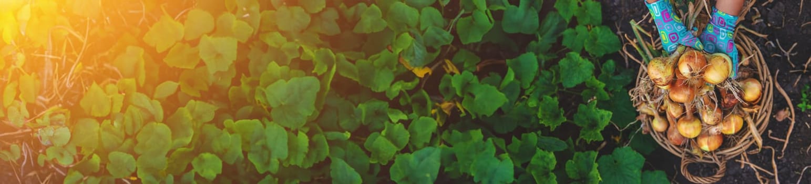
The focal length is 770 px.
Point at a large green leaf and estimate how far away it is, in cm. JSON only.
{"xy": [293, 100], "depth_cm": 179.1}
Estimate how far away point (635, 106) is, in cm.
197.6
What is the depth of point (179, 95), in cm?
190.9
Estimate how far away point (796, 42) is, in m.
1.859
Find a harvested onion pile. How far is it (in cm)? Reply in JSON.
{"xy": [698, 98], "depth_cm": 182.6}
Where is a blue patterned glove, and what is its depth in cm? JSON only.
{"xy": [721, 37], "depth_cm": 174.9}
